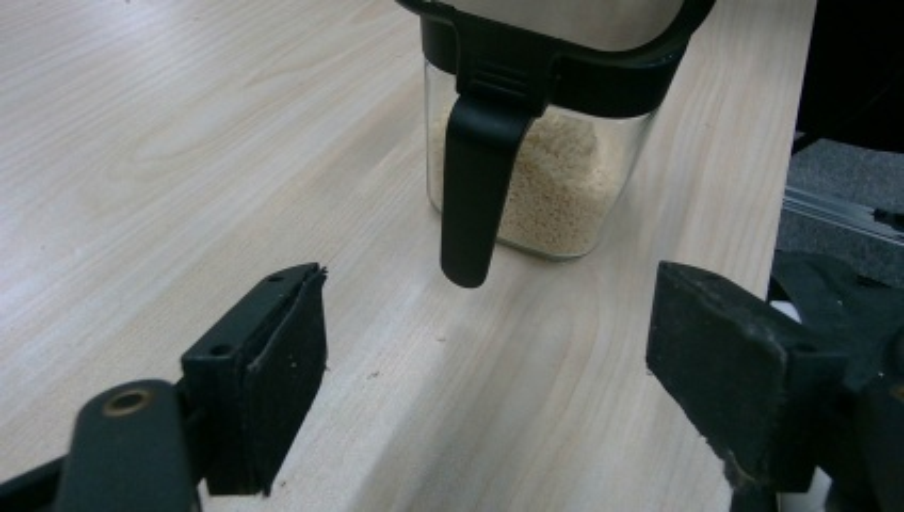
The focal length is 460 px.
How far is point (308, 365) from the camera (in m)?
0.088
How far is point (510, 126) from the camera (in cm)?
11.0
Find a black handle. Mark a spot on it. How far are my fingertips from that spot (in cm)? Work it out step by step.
Where the fingertips would meet: pixel (491, 287), depth ≈ 11.4 cm
Black handle: pixel (487, 122), depth ≈ 11.1 cm
Ahead = object depth - fingertip depth = 11.1 - 11.4 = -0.3 cm
Right of the fingertips ≈ -0.1 cm
Down from the fingertips ≈ -4.0 cm
Total distance = sqrt(ahead^2 + right^2 + down^2) = sqrt((-0.3)^2 + (-0.1)^2 + (-4.0)^2) = 4.0 cm
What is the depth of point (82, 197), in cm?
19.2
